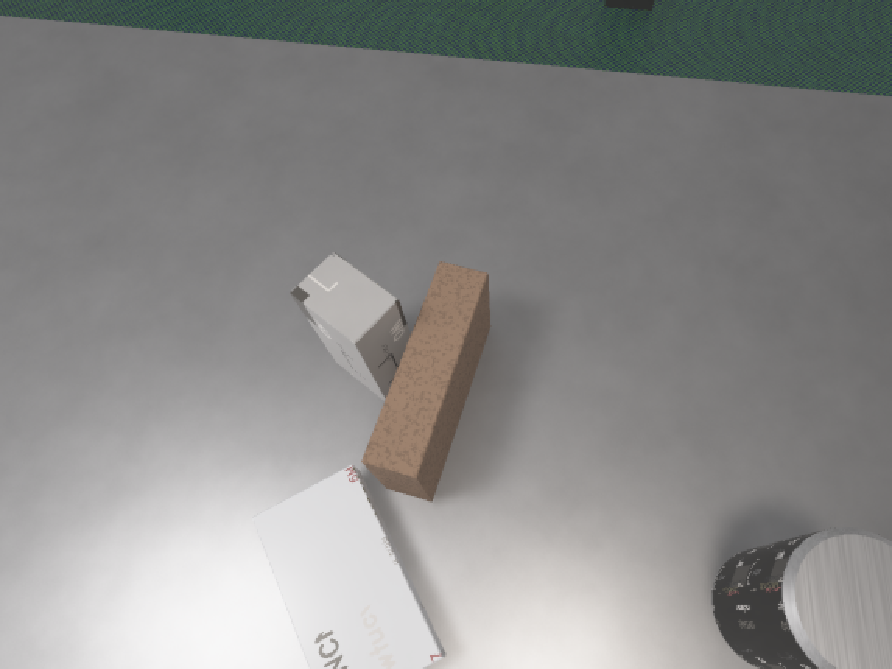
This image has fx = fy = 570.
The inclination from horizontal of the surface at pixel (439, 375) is 0°.
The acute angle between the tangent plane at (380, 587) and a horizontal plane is 0°.
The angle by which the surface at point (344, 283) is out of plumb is 90°.
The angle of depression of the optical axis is 63°.
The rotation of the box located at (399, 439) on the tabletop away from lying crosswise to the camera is 72°.
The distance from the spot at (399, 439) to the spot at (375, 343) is 0.06 metres.
